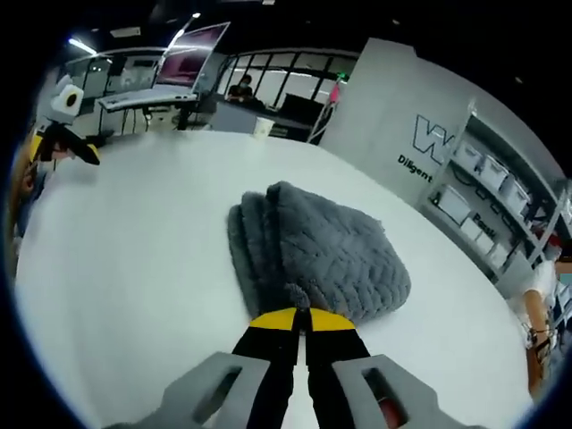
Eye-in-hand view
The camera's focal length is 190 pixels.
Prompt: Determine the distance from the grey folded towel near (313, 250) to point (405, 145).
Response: 257.0cm

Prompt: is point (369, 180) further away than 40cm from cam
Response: yes

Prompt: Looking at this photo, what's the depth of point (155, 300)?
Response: 12.4cm

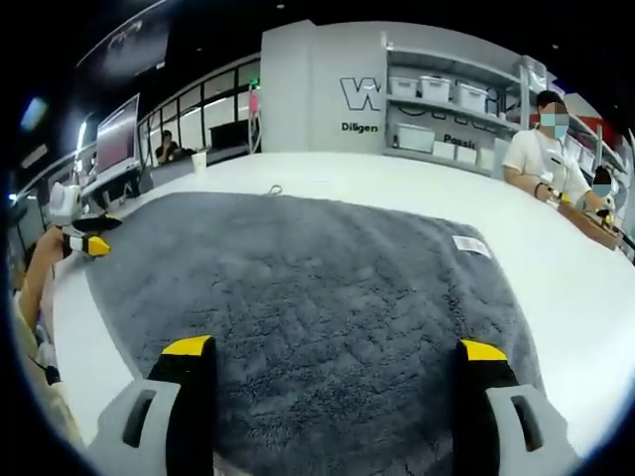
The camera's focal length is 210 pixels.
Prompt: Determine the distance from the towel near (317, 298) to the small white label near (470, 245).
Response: 19.6cm

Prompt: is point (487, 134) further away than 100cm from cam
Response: yes

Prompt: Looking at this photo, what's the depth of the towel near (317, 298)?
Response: 14.9cm

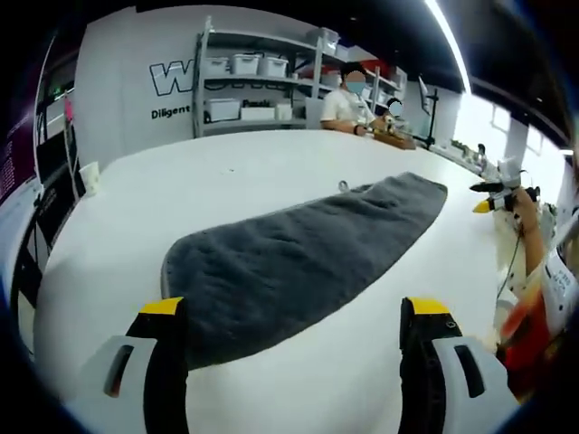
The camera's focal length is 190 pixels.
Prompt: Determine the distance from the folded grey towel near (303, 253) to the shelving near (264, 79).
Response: 227.8cm

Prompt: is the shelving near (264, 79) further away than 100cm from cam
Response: yes

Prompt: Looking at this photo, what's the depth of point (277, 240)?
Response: 23.6cm

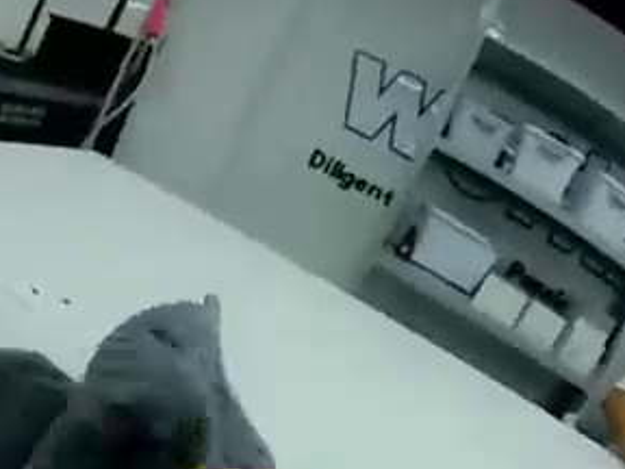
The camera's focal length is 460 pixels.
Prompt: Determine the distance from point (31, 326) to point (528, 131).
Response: 195.1cm

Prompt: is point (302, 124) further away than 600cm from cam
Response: no

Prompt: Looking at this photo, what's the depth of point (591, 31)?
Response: 220.5cm

